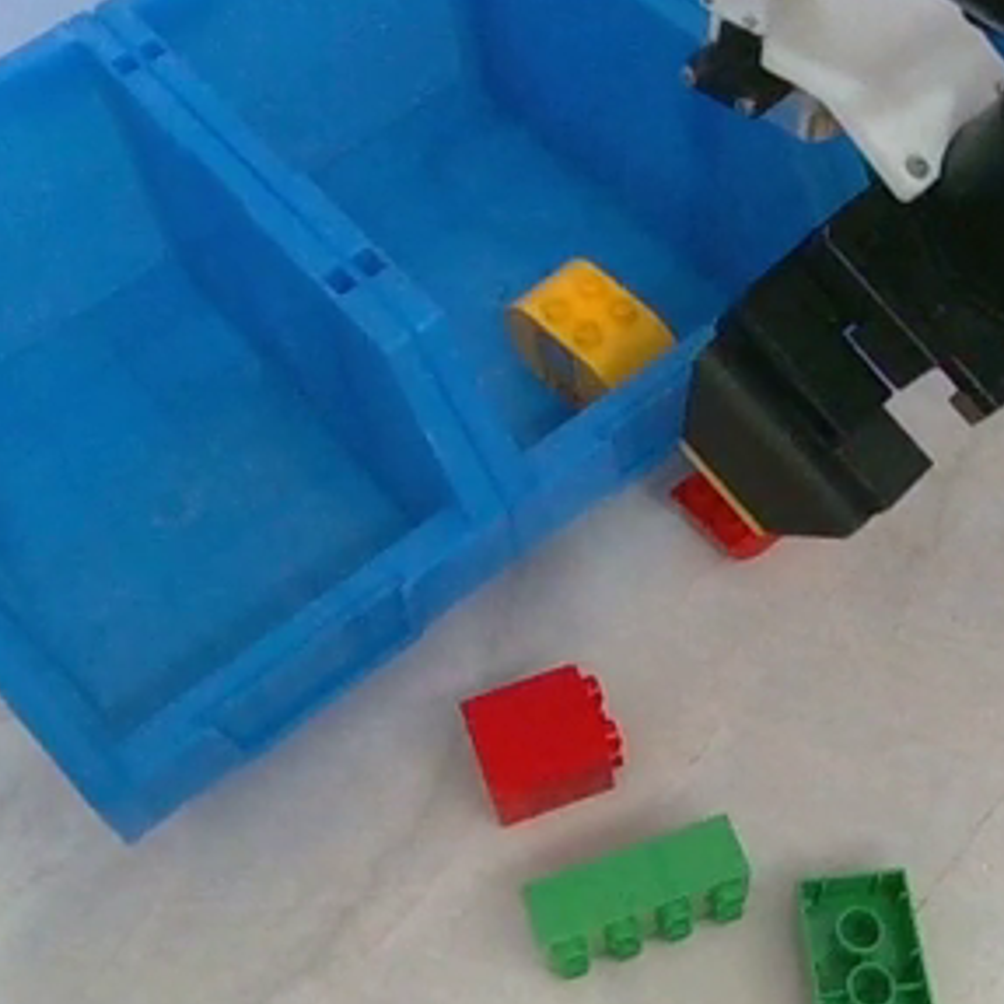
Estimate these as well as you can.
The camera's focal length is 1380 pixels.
(1) Which appears later when sweeping across the photo from right to left, the green lego located at (862, 939) or the long green brick located at (638, 893)?
Solution: the long green brick
(2) Spin the picture half a turn in its own plane. Which side of the green lego located at (862, 939) is the long green brick located at (638, 893) on then, left or right?
Solution: right
